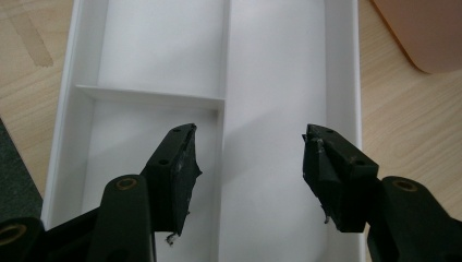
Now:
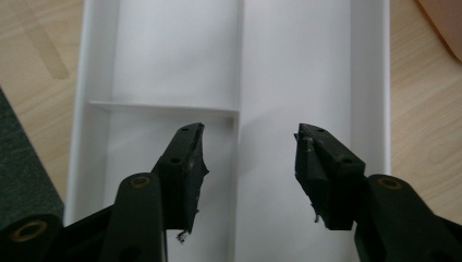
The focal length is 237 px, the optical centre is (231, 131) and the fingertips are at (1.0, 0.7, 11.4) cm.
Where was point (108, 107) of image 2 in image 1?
[94, 94]
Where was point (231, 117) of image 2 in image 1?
[216, 109]
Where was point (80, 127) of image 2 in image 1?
[64, 110]
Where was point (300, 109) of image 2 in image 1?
[283, 107]
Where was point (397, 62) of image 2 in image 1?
[365, 66]
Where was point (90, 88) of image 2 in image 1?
[77, 74]
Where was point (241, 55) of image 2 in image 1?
[227, 51]
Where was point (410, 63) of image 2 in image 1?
[376, 68]
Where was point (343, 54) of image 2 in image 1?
[319, 57]
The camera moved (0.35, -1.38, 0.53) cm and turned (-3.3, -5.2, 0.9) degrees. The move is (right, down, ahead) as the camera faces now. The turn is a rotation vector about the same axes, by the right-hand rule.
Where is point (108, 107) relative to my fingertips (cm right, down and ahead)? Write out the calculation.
Match in image 1: (94, 94)
Lens distortion: small
Corrected for the turn = (94, 94) rotated by (3.3, 5.2, -0.9) degrees = (119, 84)
Parallax in y = 84 − 107 = -23 px
Pixels from centre = 84 − 131 = -47 px
Depth = (focal length × move down − pixels from centre × move ahead) ÷ parallax = (237 × (-1.38) − (-47) × 0.53) ÷ (-23) = (-327.06 − (-24.91)) ÷ (-23) = -302.15 ÷ (-23) = 13.1 cm
Right of the camera = (x − centre x) × depth ÷ focal length = (108 − 231) × 13.1 ÷ 237 = -6.8 cm
Down from the camera = (y − centre y) × depth ÷ focal length = (107 − 131) × 13.1 ÷ 237 = -1.3 cm
Offset = (right, down, depth) − fingertips = (-6.8, -1.3, 13.1) − (1.0, 0.7, 11.4) = (-7.8, -2.0, 1.7) cm
Between the fingers? no
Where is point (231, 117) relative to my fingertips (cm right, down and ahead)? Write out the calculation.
Match in image 1: (216, 109)
Lens distortion: small
Corrected for the turn = (216, 109) rotated by (3.3, 5.2, -0.9) degrees = (237, 95)
Parallax in y = 95 − 117 = -22 px
Pixels from centre = 95 − 131 = -36 px
Depth = (focal length × move down − pixels from centre × move ahead) ÷ parallax = (237 × (-1.38) − (-36) × 0.53) ÷ (-22) = (-327.06 − (-19.08)) ÷ (-22) = -307.98 ÷ (-22) = 14.0 cm
Right of the camera = (x − centre x) × depth ÷ focal length = (231 − 231) × 14.0 ÷ 237 = 0.0 cm
Down from the camera = (y − centre y) × depth ÷ focal length = (117 − 131) × 14.0 ÷ 237 = -0.8 cm
Offset = (right, down, depth) − fingertips = (0.0, -0.8, 14.0) − (1.0, 0.7, 11.4) = (-1.0, -1.5, 2.6) cm
Between the fingers? no
